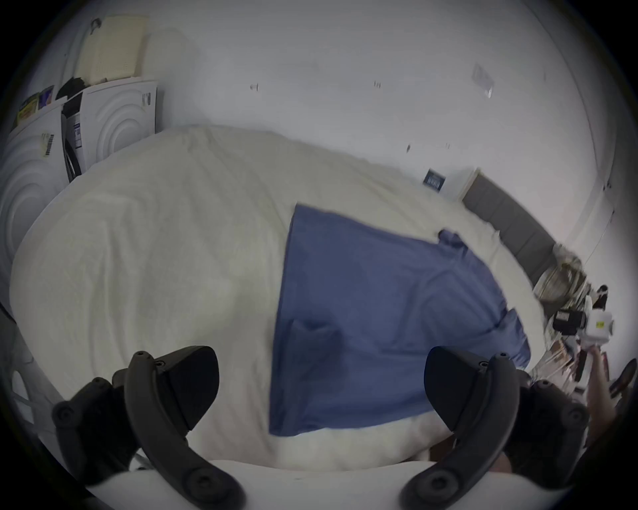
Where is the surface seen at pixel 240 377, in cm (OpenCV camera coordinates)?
(-8.4, 12.8, 16.2)

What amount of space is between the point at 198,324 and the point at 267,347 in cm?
8.5

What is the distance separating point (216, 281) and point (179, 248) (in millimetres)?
87

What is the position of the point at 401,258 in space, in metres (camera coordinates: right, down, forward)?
(0.170, 0.006, 0.369)

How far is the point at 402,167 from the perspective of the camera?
1076 mm

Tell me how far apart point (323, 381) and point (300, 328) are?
6.8 cm

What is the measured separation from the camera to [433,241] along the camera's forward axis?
0.480 m

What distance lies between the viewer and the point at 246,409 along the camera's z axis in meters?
0.141

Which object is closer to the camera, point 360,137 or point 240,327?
point 240,327

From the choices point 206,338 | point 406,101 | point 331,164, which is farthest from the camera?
point 406,101

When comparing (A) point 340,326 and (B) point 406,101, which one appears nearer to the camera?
(A) point 340,326

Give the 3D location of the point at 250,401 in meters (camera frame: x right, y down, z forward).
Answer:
(-0.071, 0.150, 0.148)

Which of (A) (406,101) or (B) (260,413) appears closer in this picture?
(B) (260,413)

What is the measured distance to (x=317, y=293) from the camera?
0.838 feet

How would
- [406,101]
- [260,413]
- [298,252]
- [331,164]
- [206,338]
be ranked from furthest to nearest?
[406,101] > [331,164] > [298,252] > [206,338] > [260,413]

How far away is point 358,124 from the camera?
89.6 cm

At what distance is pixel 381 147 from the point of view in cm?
99.0

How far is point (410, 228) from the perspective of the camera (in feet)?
1.586

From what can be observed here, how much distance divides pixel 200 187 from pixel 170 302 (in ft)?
0.879

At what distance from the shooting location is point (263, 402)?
0.150 metres

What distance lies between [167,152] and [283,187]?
435mm

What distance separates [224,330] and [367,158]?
1163 mm

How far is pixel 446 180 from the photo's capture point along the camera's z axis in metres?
1.121
